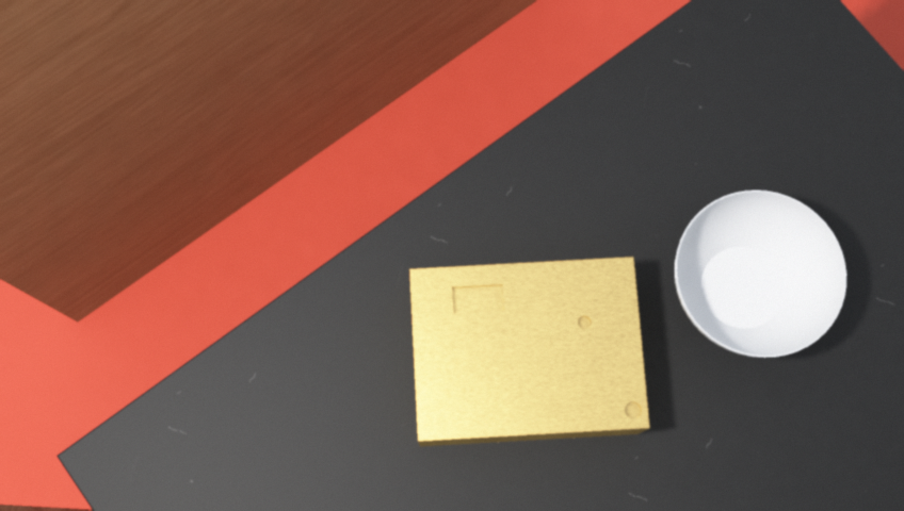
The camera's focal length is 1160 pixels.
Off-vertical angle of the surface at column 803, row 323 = 33°
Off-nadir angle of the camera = 13°
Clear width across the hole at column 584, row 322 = 1.3 centimeters
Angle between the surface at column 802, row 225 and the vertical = 23°
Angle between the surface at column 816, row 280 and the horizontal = 57°
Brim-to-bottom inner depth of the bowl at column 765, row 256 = 6.9 centimeters
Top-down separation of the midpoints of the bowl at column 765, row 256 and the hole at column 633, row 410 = 17.8 centimeters
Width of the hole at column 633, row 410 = 1.6 centimeters
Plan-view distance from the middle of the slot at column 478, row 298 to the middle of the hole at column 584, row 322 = 10.2 centimeters
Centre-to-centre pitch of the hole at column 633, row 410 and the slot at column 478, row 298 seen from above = 17.7 centimeters
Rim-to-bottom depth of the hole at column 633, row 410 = 0.6 centimeters
